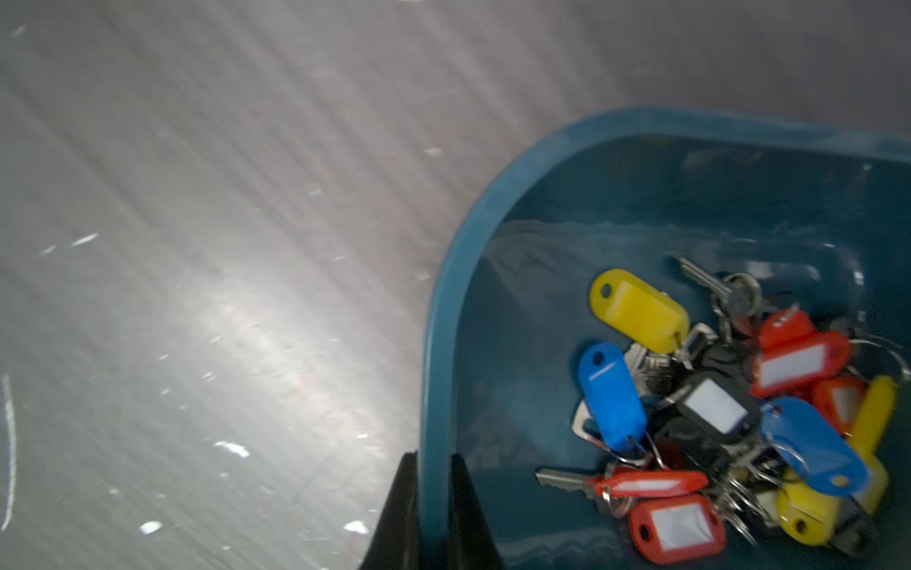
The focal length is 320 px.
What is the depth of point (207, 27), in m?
0.14
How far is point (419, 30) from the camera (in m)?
0.14
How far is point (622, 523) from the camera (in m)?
0.16
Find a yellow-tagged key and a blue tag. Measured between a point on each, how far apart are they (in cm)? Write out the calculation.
Yellow-tagged key: at (631, 305), depth ≈ 14.9 cm
Blue tag: at (612, 396), depth ≈ 15.0 cm
Gap in the image plane ≈ 4.1 cm
Depth gap = 15.0 - 14.9 = 0.1 cm
Straight-line distance = √(gap in the image plane² + depth gap²) = √(4.1² + 0.1²) = 4.1 cm
